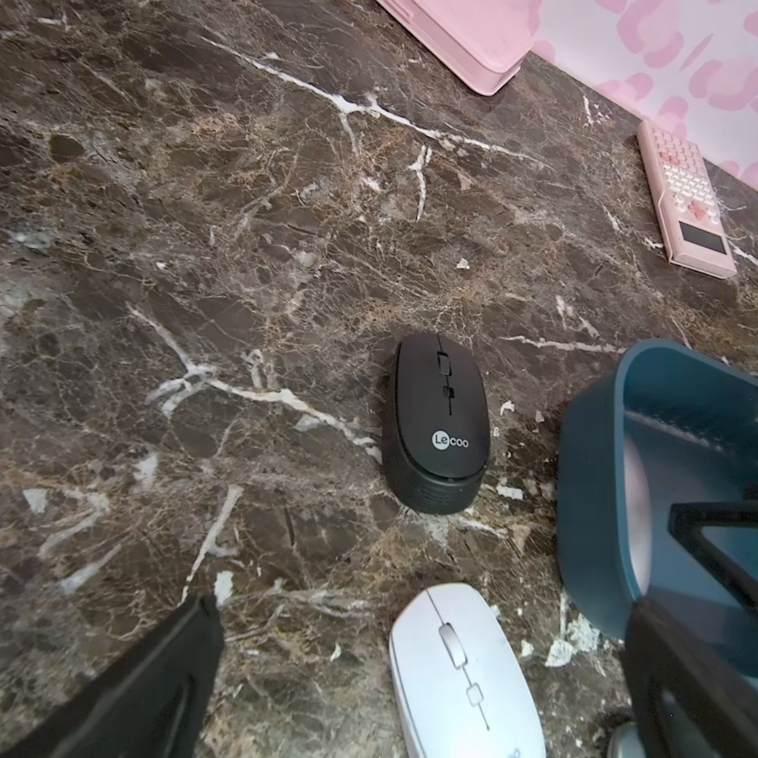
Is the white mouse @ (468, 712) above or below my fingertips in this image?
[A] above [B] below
B
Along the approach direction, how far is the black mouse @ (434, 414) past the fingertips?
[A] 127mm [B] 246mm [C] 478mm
A
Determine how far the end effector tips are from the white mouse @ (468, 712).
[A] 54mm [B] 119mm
B
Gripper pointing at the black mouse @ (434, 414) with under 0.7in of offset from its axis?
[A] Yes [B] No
B
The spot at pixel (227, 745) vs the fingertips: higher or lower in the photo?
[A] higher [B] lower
B
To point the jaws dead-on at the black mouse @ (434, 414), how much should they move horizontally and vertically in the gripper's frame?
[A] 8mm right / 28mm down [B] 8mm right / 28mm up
A
